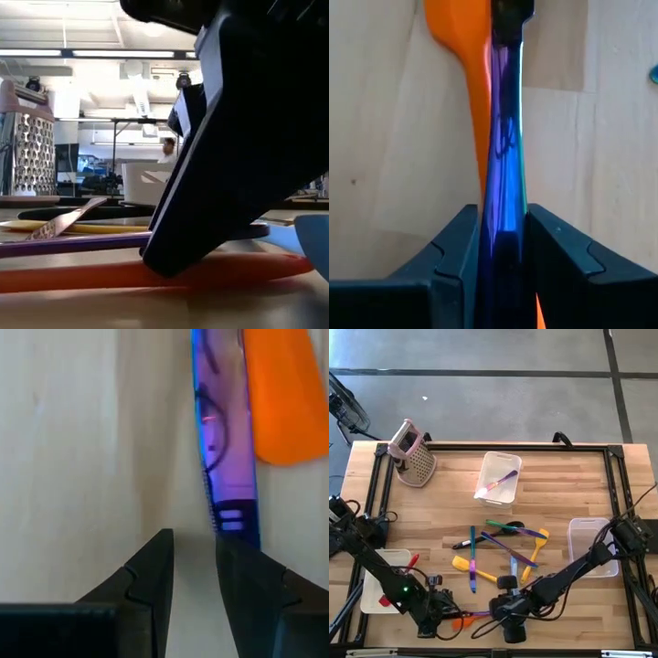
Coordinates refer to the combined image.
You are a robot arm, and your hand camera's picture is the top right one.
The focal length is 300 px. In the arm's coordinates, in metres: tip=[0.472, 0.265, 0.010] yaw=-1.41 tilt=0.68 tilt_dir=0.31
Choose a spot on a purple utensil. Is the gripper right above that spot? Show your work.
Purple utensil: pixel (503, 156)
Where the gripper would land: (504, 214)
Offset right in the picture ≈ 0.001 m
Offset up in the picture ≈ 0.016 m
Picture right, in the arm's axes = (cos(yaw), sin(yaw)) = (cos(-1.41), sin(-1.41)) = (0.160, -0.987)
Picture up, in the arm's axes = (-sin(yaw), cos(yaw)) = (0.987, 0.160)
Move = offset right × picture right + offset up × picture up = 0.001 × (0.160, -0.987) + 0.016 × (0.987, 0.160) = (0.016, 0.002) m
New position = tip + move = (0.472, 0.265) + (0.016, 0.002) = (0.488, 0.267) m
Length of the move = √(0.016² + 0.002²) = 0.016 m
Lined up (within 0.02 m)? 0.016 < 0.02, so yes
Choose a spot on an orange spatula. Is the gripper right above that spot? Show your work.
Orange spatula: pixel (466, 46)
Where the gripper would land: (504, 214)
Offset right in the picture ≈ -0.013 m
Offset up in the picture ≈ 0.066 m
Picture right, in the arm's axes = (cos(yaw), sin(yaw)) = (cos(-1.41), sin(-1.41)) = (0.160, -0.987)
Picture up, in the arm's axes = (-sin(yaw), cos(yaw)) = (0.987, 0.160)
Move = offset right × picture right + offset up × picture up = -0.013 × (0.160, -0.987) + 0.066 × (0.987, 0.160) = (0.063, 0.023) m
New position = tip + move = (0.472, 0.265) + (0.063, 0.023) = (0.535, 0.288) m
Length of the move = √(0.063² + 0.023²) = 0.067 m
Lined up (within 0.02 m)? 0.067 ≥ 0.02, so no
